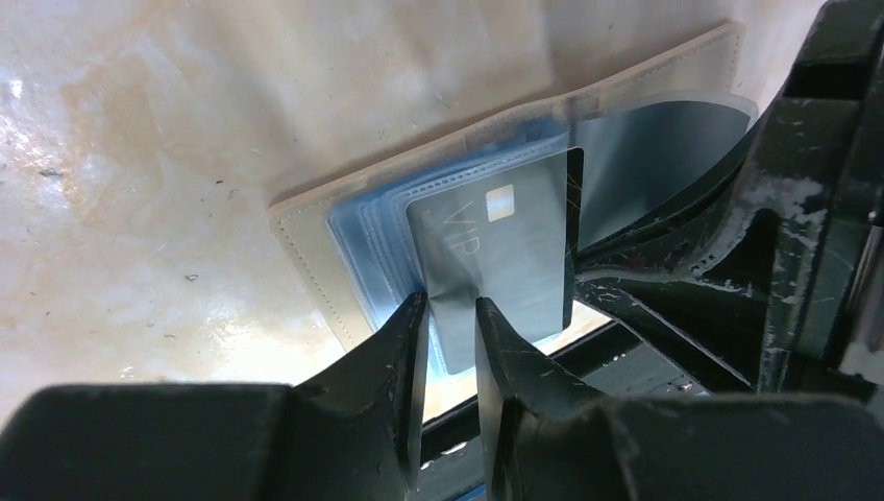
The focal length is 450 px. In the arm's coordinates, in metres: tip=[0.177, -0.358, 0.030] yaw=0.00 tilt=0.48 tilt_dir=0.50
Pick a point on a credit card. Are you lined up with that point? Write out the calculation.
Credit card: pixel (499, 261)
Where the gripper would land: (447, 305)
Offset right in the image ≈ 0.018 m
Offset up in the image ≈ 0.014 m
Image right, in the arm's axes = (cos(yaw), sin(yaw)) = (cos(0.00), sin(0.00)) = (1.000, 0.000)
Image up, in the arm's axes = (-sin(yaw), cos(yaw)) = (0.000, 1.000)
Move = offset right × image right + offset up × image up = 0.018 × (1.000, 0.000) + 0.014 × (0.000, 1.000) = (0.018, 0.014) m
New position = tip + move = (0.177, -0.358) + (0.018, 0.014) = (0.195, -0.344) m
Distance to move = √(0.018² + 0.014²) = 0.023 m
Lined up (within 0.02 m)? 0.023 ≥ 0.02, so no
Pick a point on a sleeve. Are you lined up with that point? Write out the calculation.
Sleeve: pixel (365, 245)
Where the gripper would land: (447, 305)
Offset right in the image ≈ -0.023 m
Offset up in the image ≈ 0.025 m
Image right, in the arm's axes = (cos(yaw), sin(yaw)) = (cos(0.00), sin(0.00)) = (1.000, 0.000)
Image up, in the arm's axes = (-sin(yaw), cos(yaw)) = (0.000, 1.000)
Move = offset right × image right + offset up × image up = -0.023 × (1.000, 0.000) + 0.025 × (0.000, 1.000) = (-0.023, 0.025) m
New position = tip + move = (0.177, -0.358) + (-0.023, 0.025) = (0.154, -0.333) m
Distance to move = √((-0.023)² + 0.025²) = 0.034 m
Lined up (within 0.02 m)? 0.034 ≥ 0.02, so no
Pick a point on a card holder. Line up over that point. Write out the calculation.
Card holder: pixel (308, 245)
Where the gripper would land: (447, 305)
Offset right in the image ≈ -0.039 m
Offset up in the image ≈ 0.026 m
Image right, in the arm's axes = (cos(yaw), sin(yaw)) = (cos(0.00), sin(0.00)) = (1.000, 0.000)
Image up, in the arm's axes = (-sin(yaw), cos(yaw)) = (0.000, 1.000)
Move = offset right × image right + offset up × image up = -0.039 × (1.000, 0.000) + 0.026 × (0.000, 1.000) = (-0.039, 0.026) m
New position = tip + move = (0.177, -0.358) + (-0.039, 0.026) = (0.138, -0.332) m
Distance to move = √((-0.039)² + 0.026²) = 0.047 m
Lined up to begin with (within 0.02 m)? 0.047 ≥ 0.02, so no
